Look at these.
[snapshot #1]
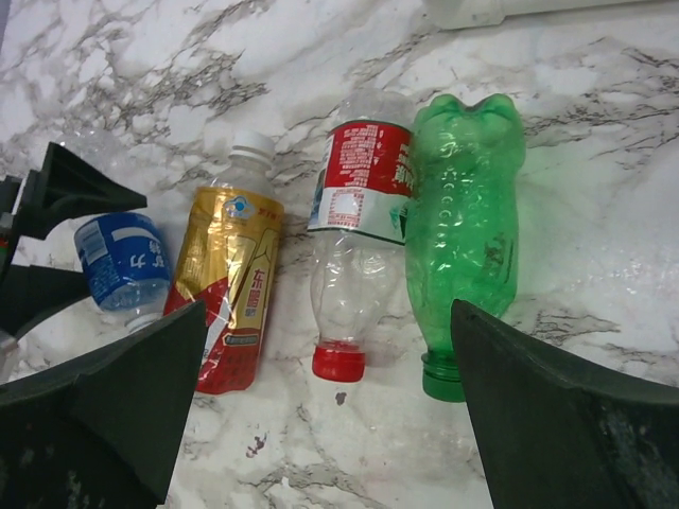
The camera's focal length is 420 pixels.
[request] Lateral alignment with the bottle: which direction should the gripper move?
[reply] right
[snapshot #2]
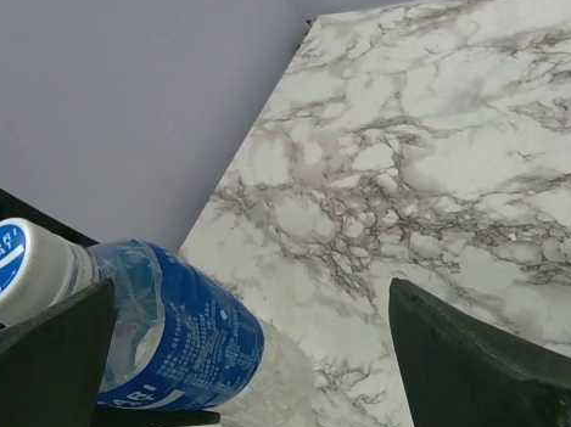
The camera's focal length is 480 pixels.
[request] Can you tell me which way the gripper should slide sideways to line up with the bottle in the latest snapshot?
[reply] left
